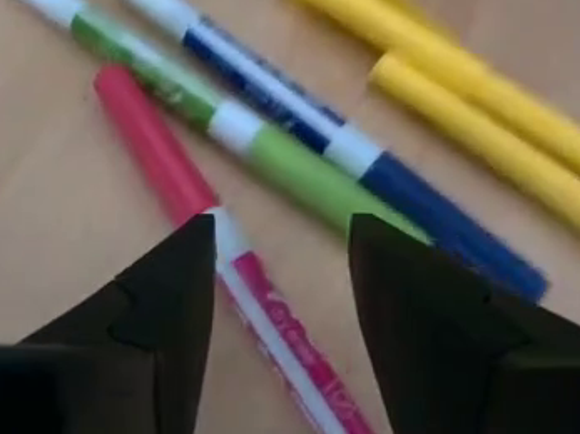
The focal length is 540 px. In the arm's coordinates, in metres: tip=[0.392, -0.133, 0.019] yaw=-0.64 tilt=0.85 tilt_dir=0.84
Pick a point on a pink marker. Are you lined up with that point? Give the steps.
Pink marker: pixel (178, 181)
Spot straight below the gripper: (253, 264)
Error right in the picture ≈ -0.019 m
Error up in the picture ≈ 0.018 m
Picture right, in the arm's axes = (cos(yaw), sin(yaw)) = (cos(-0.64), sin(-0.64)) = (0.802, -0.597)
Picture up, in the arm's axes = (-sin(yaw), cos(yaw)) = (0.597, 0.802)
Move = error right × picture right + error up × picture up = -0.019 × (0.802, -0.597) + 0.018 × (0.597, 0.802) = (-0.004, 0.026) m
New position = tip + move = (0.392, -0.133) + (-0.004, 0.026) = (0.388, -0.107) m
Distance to move = √((-0.004)² + 0.026²) = 0.026 m
Lined up (within 0.02 m)? 0.026 ≥ 0.02, so no
